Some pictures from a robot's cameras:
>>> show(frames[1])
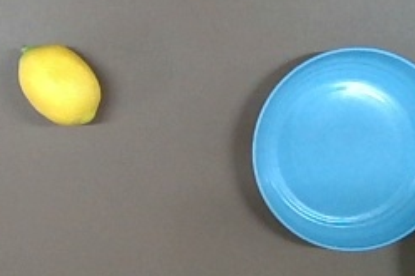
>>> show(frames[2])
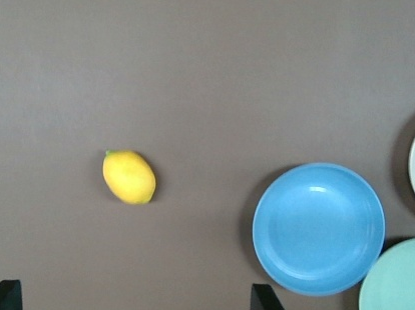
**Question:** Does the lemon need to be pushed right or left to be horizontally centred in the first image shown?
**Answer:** right

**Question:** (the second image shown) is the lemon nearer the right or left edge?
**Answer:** left

